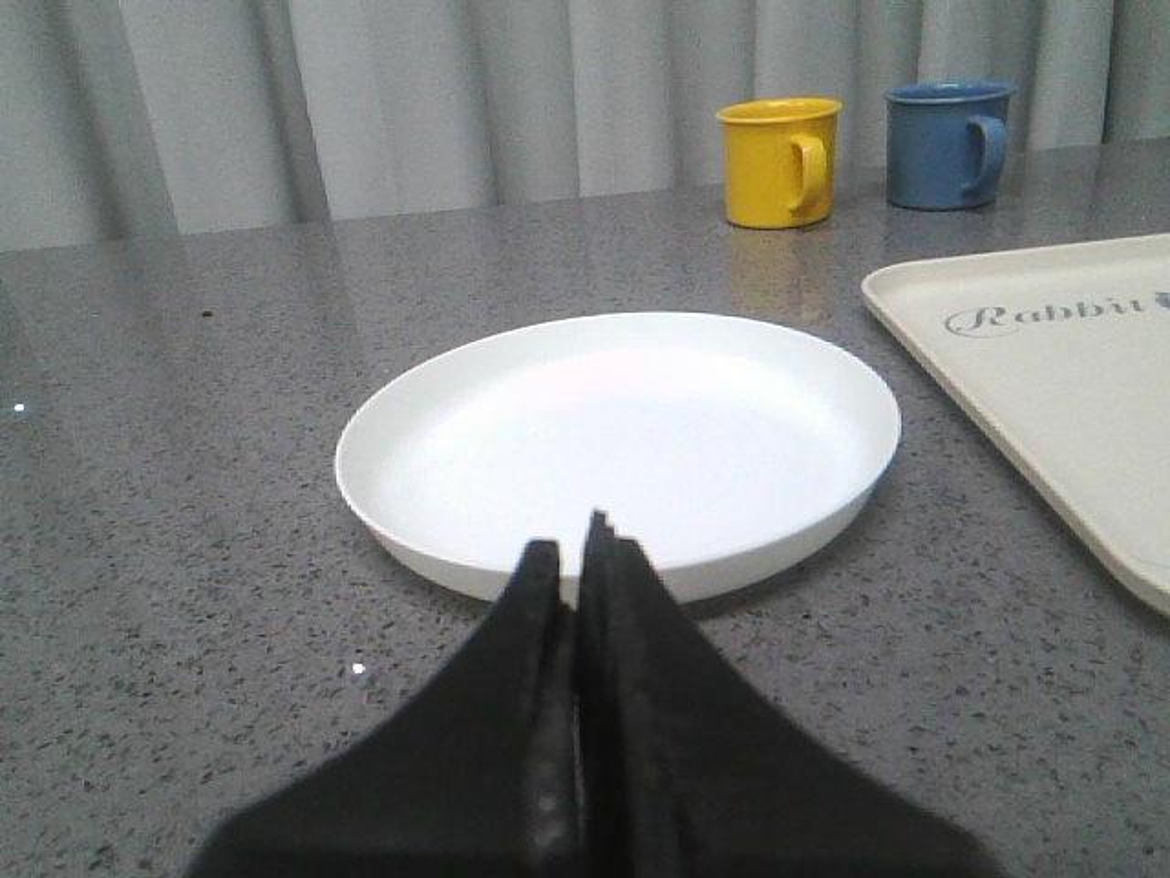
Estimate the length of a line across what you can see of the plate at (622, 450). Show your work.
Physical size ≈ 17.2 cm
Edges: (335, 458), (893, 458)
Apparent size = 893 − 335 = 558 px
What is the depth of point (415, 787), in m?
0.061
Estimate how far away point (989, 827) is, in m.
0.171
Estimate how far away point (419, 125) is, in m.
0.680
